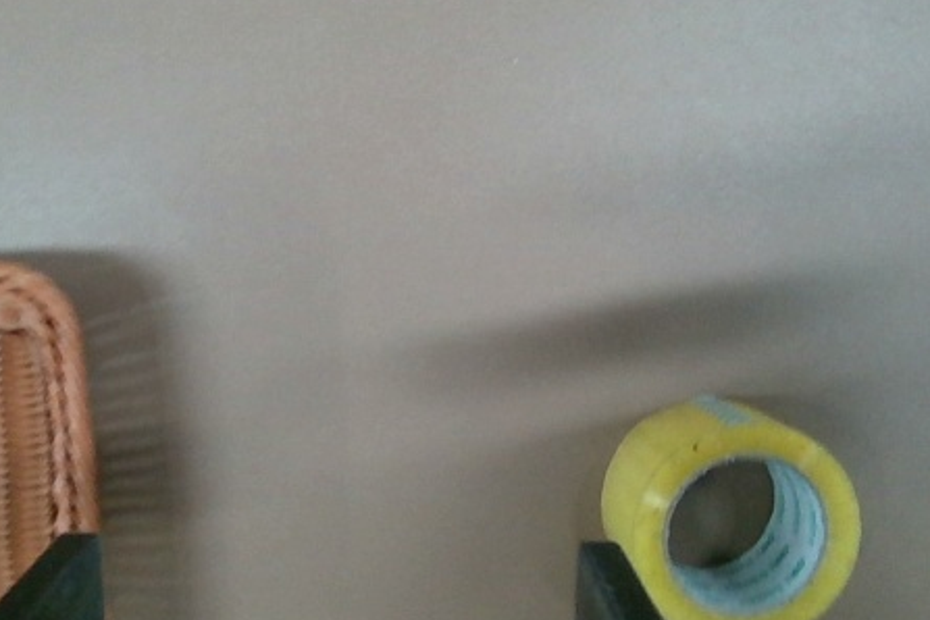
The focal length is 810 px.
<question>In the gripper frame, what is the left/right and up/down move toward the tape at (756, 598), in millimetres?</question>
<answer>right: 190 millimetres, down: 115 millimetres</answer>
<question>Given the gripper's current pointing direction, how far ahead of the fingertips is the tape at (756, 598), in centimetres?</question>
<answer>about 22.2 centimetres</answer>
